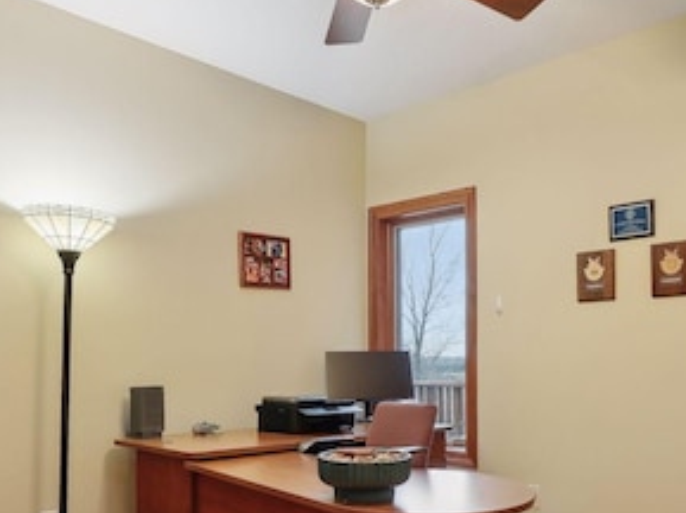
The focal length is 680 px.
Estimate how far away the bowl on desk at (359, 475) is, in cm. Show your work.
Opposite edges: (317, 475), (411, 475)
True size: about 27.5 cm
Size in the image = 411 - 317 = 94 px
Depth = focal length * true size / size in the image = 680 * 27.5 / 94 = 198.9 cm
